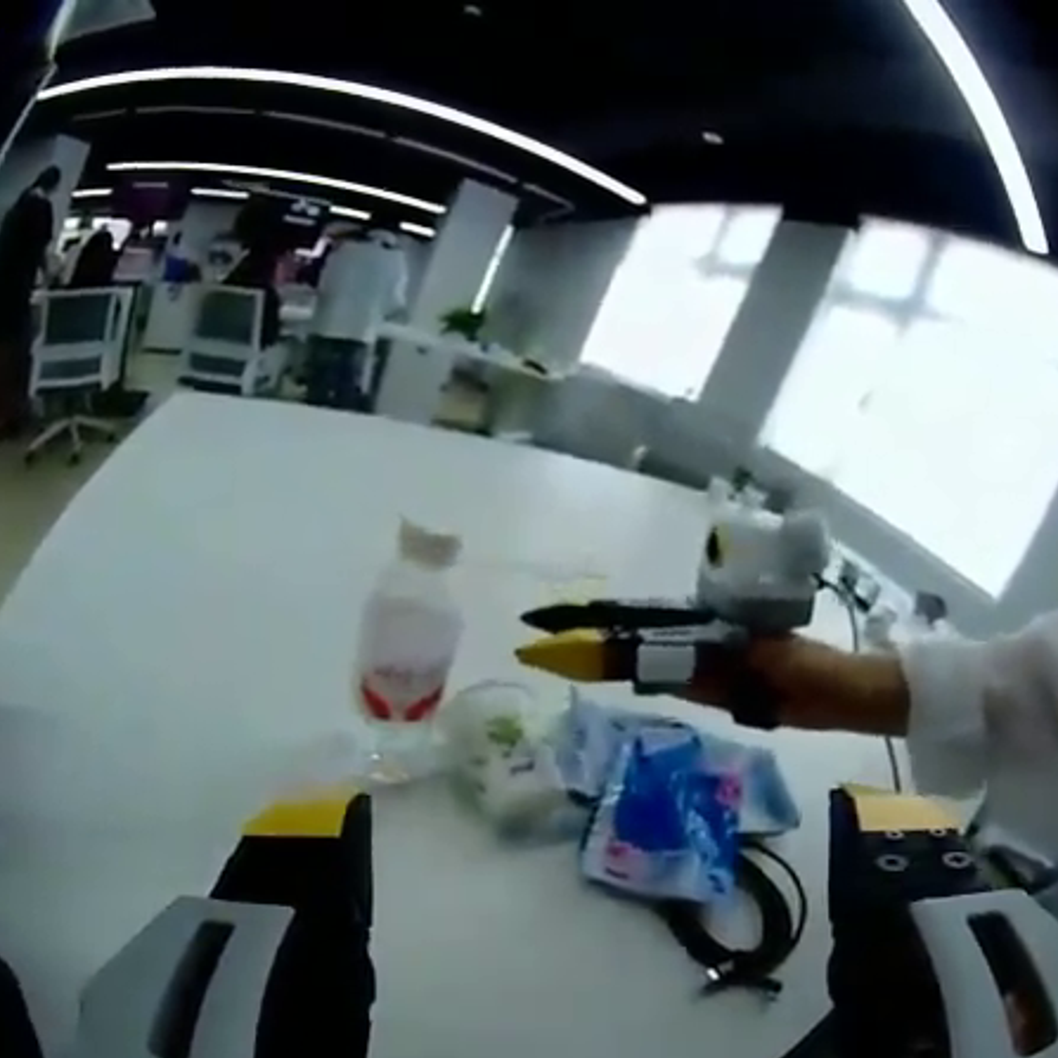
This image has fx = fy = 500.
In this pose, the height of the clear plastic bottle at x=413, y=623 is 17 cm.
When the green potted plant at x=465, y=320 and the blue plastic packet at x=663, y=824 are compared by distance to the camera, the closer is the blue plastic packet.
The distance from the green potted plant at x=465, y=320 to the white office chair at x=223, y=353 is 190 cm.
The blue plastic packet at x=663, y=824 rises 4 cm from the table.
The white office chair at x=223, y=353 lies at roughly 186 cm from the camera.
